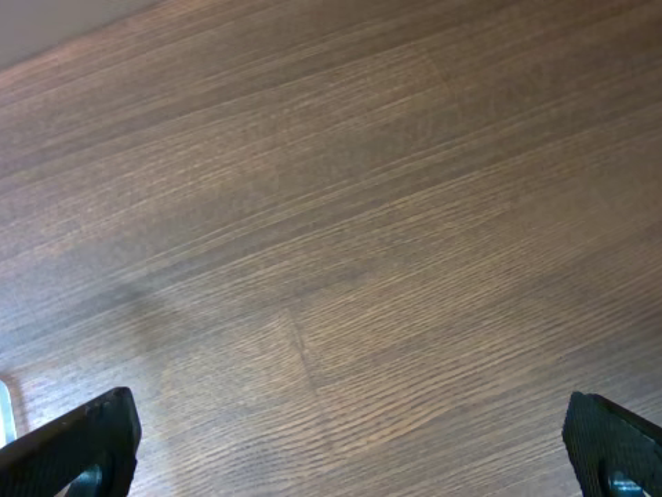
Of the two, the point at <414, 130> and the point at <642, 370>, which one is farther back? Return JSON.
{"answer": "point at <414, 130>"}

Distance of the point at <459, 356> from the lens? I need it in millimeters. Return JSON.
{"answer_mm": 280}

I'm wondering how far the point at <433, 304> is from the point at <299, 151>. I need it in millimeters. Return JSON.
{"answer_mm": 149}

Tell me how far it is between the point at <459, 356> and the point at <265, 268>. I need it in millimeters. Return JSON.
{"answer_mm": 142}

